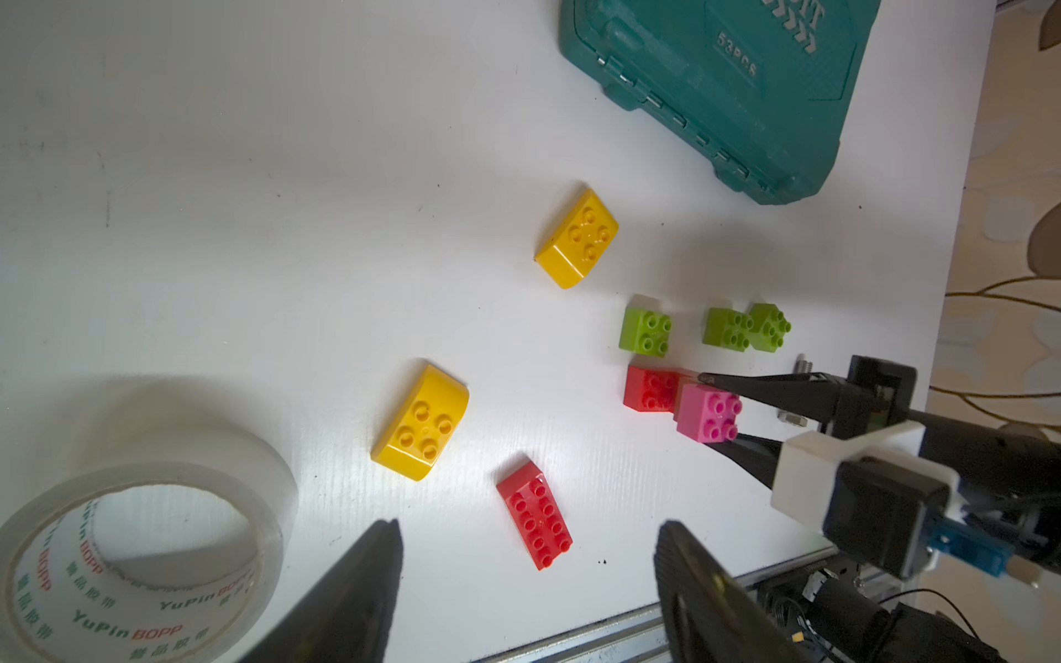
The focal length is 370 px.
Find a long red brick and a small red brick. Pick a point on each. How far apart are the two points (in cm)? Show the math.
Long red brick: pixel (532, 527), depth ≈ 25.4 cm
Small red brick: pixel (651, 388), depth ≈ 28.6 cm
Offset in the image plane ≈ 12.5 cm
Depth offset = 28.6 − 25.4 = 3.2 cm
Distance = √(offset in the image plane² + depth offset²) = √(12.5² + 3.2²) = 12.9 cm
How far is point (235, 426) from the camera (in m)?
0.20
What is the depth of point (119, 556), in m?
0.18
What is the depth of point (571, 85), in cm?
25.5
